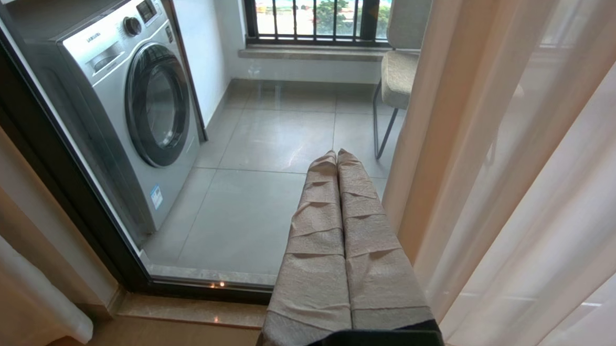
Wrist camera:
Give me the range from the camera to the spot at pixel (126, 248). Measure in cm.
Roughly 102.8 centimetres.

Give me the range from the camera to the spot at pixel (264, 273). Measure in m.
I'd estimate 1.248 metres.

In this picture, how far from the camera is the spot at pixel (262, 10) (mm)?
1825 millimetres from the camera.

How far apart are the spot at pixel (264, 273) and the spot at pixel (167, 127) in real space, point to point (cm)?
Just about 68.0 centimetres.

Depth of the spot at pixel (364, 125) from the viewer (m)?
Approximately 1.776 metres.

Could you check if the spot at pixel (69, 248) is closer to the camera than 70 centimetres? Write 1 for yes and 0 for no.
0

